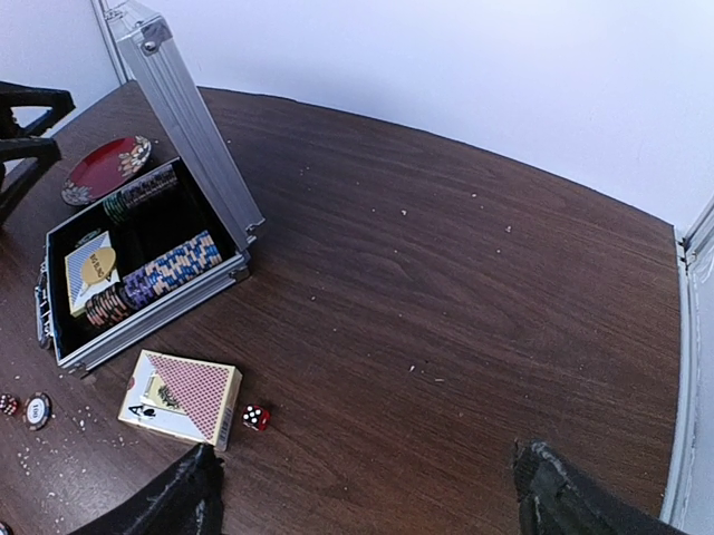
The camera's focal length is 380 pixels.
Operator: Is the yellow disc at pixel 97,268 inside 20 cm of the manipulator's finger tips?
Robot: nope
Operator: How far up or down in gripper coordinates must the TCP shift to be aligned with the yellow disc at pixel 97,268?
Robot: 4.5 cm down
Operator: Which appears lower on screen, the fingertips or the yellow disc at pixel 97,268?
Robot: the fingertips
